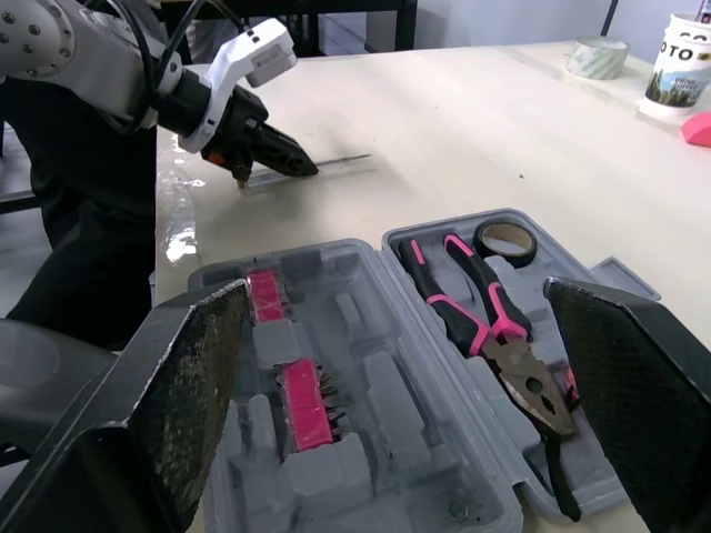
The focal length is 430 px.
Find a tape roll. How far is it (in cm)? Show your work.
Position in the image: (598, 58)
Edges: (573, 50), (623, 65)
Size in the image = sqrt((623 - 573)^2 + (65 - 50)^2) = 52 px
True size ≈ 7.2 cm
Depth = focal length * true size / size in the image = 430 * 7.2 / 52 = 59.5 cm
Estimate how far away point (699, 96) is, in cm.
49.8
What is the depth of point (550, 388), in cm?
21.3
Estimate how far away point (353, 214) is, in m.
0.351
